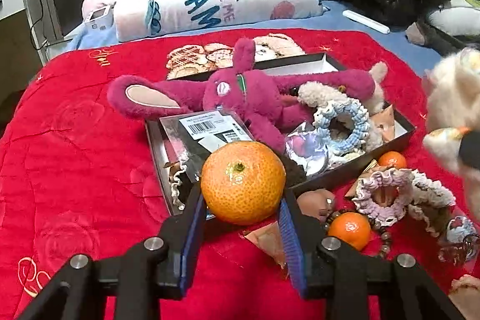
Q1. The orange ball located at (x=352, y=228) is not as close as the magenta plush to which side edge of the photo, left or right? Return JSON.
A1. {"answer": "left"}

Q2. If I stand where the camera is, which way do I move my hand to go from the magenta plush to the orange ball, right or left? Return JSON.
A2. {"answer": "right"}

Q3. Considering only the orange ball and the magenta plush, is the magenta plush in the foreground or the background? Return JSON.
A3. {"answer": "the background"}

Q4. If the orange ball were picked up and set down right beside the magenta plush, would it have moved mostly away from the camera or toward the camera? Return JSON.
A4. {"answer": "away from the camera"}

